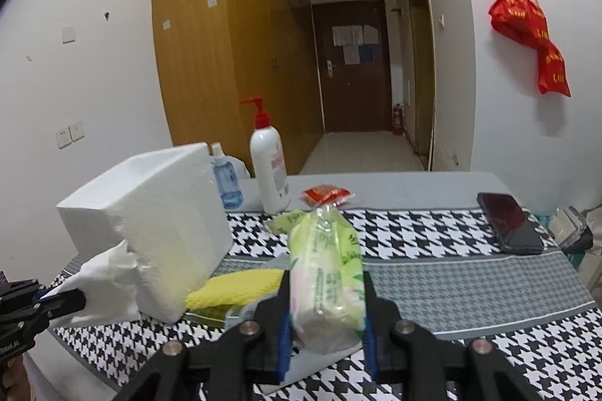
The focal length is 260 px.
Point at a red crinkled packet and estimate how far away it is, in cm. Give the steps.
Location: (328, 194)
Edge pixels: (302, 198), (351, 193)
Size in the image = sqrt((351 - 302)^2 + (198 - 193)^2) = 49 px
Physical size ≈ 8.9 cm
Distance = focal length * physical size / size in the image = 260 * 8.9 / 49 = 47.2 cm
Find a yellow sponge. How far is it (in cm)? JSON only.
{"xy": [236, 287], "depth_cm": 24.2}
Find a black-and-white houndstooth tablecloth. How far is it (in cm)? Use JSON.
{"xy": [516, 304], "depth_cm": 22.1}
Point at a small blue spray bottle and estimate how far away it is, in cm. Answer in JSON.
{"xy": [225, 181], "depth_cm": 46.4}
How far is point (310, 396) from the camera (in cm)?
17.9
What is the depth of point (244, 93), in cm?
139.1
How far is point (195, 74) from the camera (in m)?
1.267
